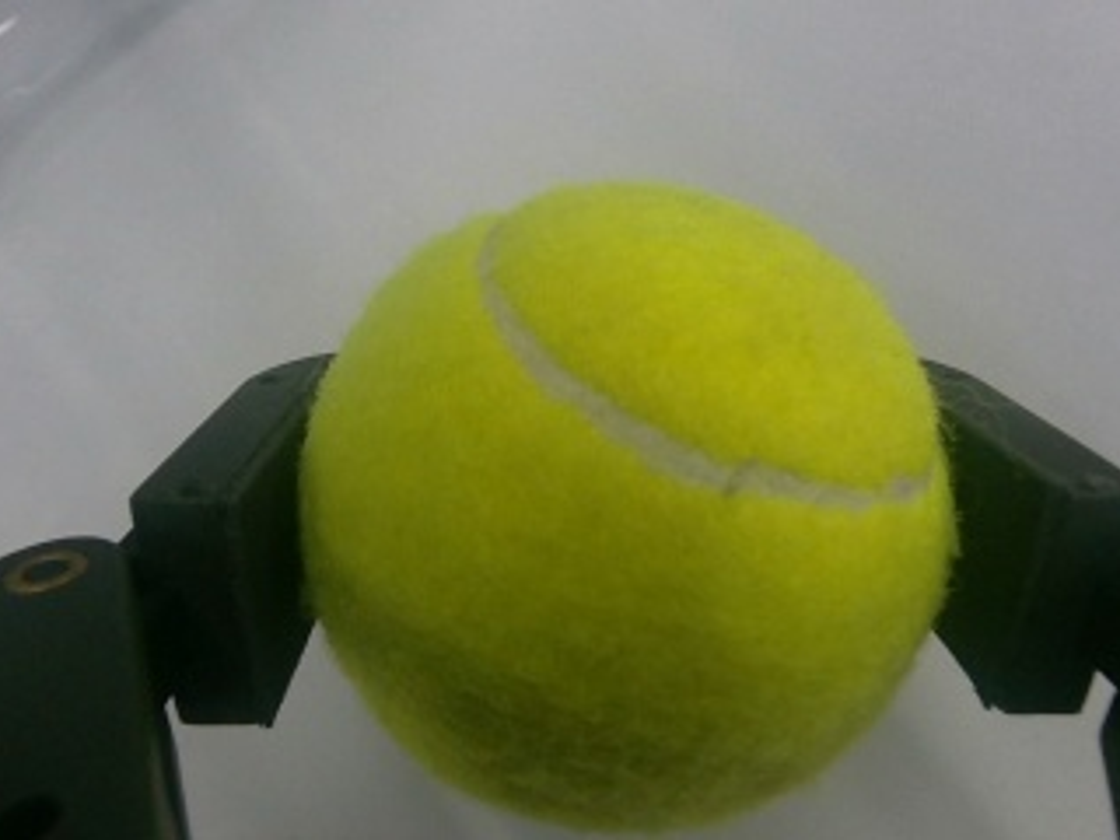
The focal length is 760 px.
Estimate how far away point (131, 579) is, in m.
0.069
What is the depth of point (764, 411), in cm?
6.6
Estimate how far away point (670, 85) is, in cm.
15.7
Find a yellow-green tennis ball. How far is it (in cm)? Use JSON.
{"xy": [628, 495], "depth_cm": 6.3}
